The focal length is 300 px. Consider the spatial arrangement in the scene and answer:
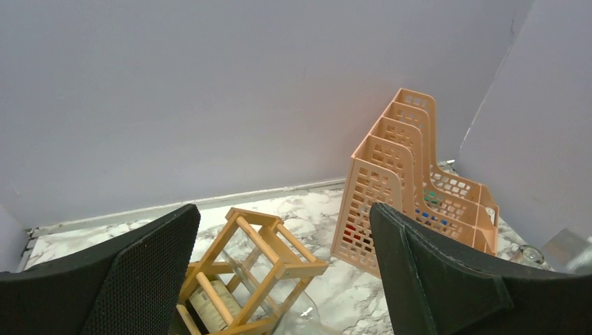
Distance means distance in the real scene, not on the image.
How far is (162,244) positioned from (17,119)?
645 mm

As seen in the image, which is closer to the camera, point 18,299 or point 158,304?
point 18,299

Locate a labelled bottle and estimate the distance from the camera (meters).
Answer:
(209, 303), 0.456 meters

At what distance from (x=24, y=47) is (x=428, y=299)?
2.171ft

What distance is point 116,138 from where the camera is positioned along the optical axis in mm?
617

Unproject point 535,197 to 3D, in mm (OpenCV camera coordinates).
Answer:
(590, 67, 744)

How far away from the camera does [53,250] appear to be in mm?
643

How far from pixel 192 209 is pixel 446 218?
2.136 feet

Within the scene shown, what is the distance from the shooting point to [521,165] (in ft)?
2.517

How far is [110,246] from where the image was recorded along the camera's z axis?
9.0 centimetres

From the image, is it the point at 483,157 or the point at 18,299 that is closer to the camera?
the point at 18,299

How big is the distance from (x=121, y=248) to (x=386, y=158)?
52.3 cm

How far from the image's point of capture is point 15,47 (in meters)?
0.478

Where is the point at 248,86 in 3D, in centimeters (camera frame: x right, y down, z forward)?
(-10.5, -17.5, 62.8)

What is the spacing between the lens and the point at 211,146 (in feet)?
2.276

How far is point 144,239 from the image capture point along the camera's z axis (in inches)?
3.79

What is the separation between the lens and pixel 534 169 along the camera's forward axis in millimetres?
737

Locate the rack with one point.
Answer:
(258, 273)

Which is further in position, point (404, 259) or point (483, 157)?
point (483, 157)
